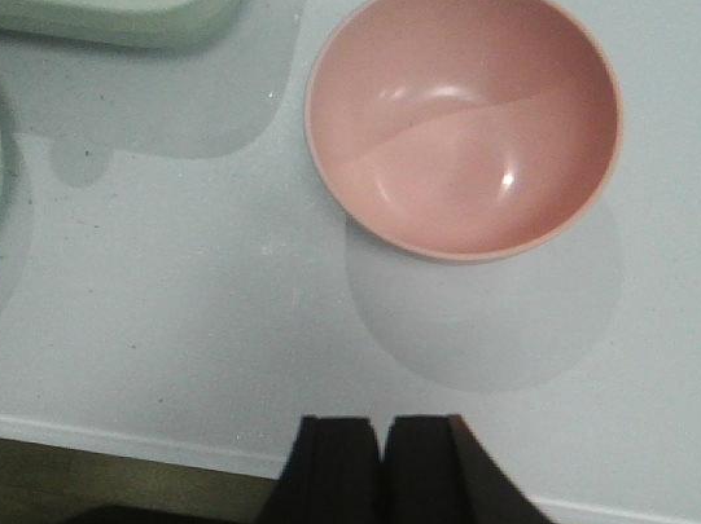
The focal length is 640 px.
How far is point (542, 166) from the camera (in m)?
0.307
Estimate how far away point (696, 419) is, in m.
0.299
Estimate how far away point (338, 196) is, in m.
0.266
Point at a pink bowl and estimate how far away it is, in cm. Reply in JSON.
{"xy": [461, 114], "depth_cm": 31.4}
